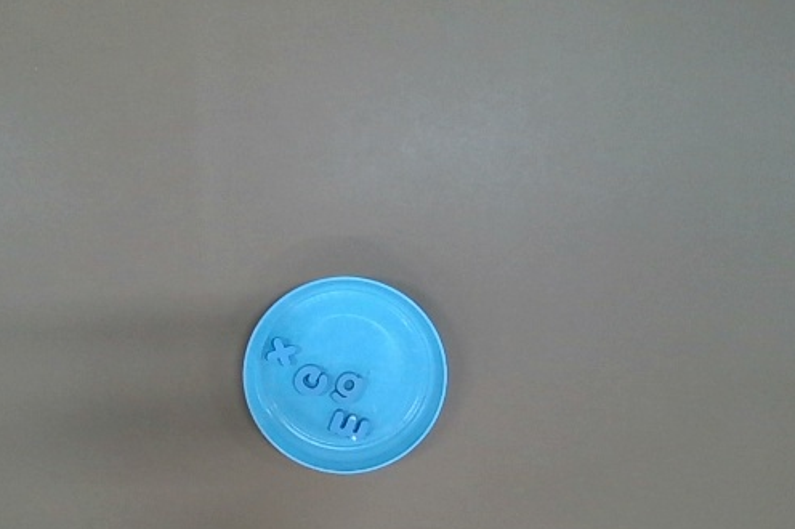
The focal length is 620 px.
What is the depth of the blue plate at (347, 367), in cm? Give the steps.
True span ~ 19.7 cm
Edge pixels: (244, 375), (446, 375)
Apparent span = 446 - 244 = 202 px
Distance = focal length * true span / apparent span = 620 * 19.7 / 202 = 60.5 cm
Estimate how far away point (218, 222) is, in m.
0.602
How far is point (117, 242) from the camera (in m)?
0.608
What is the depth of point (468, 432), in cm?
63.5
